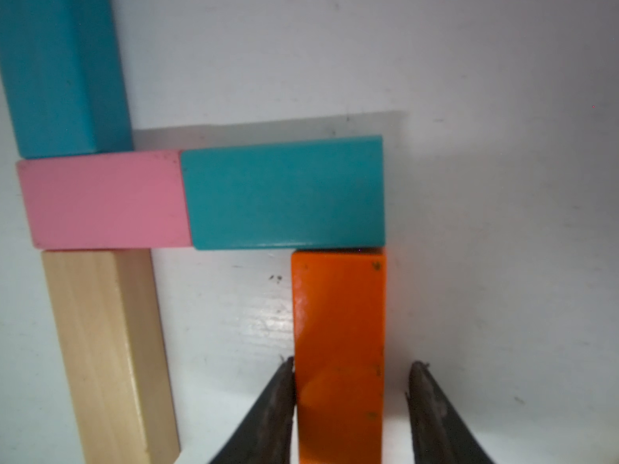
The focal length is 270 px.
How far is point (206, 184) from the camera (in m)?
0.079
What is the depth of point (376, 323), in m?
0.082
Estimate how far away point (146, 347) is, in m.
0.100
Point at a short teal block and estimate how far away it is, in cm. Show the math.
Position in the image: (298, 193)
Endpoints: (186, 198), (383, 191)
Size in pixels = √((383 − 186)² + (198 − 191)²) = 197 px
True size ≈ 5.9 cm
Depth = focal length × true size ÷ size in pixels = 270 × 5.9 ÷ 197 = 8.1 cm
